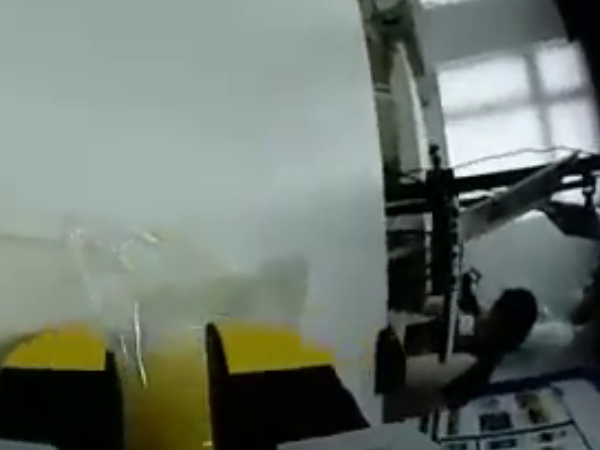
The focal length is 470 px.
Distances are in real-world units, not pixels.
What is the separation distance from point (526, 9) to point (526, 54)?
0.468 meters

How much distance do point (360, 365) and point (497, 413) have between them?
3498mm

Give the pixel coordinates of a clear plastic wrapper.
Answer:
(118, 261)

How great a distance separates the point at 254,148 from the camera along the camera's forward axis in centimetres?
23.9

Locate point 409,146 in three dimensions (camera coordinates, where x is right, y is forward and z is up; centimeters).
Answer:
(46.0, 189.6, 30.0)

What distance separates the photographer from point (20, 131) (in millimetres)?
97

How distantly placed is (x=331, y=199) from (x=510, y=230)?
4.242 m

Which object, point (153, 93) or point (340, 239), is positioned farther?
point (340, 239)

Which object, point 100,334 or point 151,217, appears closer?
point 100,334

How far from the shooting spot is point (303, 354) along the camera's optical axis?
4.42 inches

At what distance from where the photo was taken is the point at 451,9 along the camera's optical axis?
168.36 inches

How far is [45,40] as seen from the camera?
0.104 m

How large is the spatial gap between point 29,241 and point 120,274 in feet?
0.123

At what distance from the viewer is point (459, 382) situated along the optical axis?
146.8 cm

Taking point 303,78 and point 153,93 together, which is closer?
point 153,93

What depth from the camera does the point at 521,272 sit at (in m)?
4.096

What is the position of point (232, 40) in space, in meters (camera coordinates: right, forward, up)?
(-0.032, 0.222, 0.093)

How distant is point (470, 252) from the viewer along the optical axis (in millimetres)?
4216
